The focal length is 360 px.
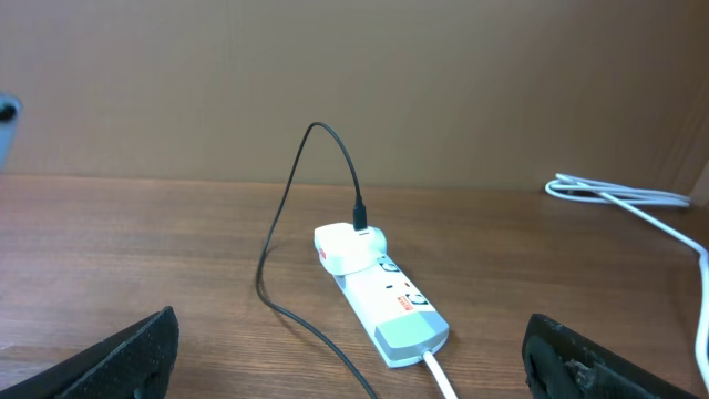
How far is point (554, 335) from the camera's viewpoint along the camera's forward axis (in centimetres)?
8.2

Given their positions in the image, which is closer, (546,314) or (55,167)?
(546,314)

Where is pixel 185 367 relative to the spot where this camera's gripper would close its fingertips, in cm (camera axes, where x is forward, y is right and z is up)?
(20.1, -13.7, -10.5)

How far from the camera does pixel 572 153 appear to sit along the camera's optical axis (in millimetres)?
605

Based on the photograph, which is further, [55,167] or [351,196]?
[55,167]

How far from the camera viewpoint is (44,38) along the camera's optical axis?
0.566 meters

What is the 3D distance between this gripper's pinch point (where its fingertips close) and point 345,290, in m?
0.283

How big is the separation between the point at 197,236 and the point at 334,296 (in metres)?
0.222

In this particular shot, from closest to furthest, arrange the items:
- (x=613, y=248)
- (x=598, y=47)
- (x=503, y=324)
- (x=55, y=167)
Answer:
1. (x=503, y=324)
2. (x=613, y=248)
3. (x=598, y=47)
4. (x=55, y=167)

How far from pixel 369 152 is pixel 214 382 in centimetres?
43.3

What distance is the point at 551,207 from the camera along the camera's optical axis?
1.878ft

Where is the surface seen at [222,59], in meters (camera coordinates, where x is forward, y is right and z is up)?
(0.567, -0.204, 0.220)

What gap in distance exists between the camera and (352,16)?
20.89 inches

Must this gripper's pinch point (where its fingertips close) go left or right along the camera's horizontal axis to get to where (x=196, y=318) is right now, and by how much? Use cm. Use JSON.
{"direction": "left", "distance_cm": 14.9}

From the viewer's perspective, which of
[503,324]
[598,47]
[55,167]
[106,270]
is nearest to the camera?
[503,324]

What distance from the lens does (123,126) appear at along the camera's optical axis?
0.625 metres

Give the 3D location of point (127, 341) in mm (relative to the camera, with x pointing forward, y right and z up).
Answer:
(74, -46, -30)

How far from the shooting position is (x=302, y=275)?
0.410 m

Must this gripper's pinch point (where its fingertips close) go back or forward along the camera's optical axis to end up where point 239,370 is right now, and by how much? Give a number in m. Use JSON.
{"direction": "forward", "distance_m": 0.199}

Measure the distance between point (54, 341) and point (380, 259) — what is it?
12.26 inches

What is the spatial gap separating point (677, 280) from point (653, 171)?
0.284 meters

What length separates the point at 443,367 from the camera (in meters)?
0.299

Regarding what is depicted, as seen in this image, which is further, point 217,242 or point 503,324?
point 217,242

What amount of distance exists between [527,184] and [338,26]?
41.8cm

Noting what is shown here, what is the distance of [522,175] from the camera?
2.062 ft

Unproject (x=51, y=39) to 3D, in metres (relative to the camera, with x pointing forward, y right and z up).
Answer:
(0.566, -0.476, 0.253)

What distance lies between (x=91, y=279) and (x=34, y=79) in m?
0.427
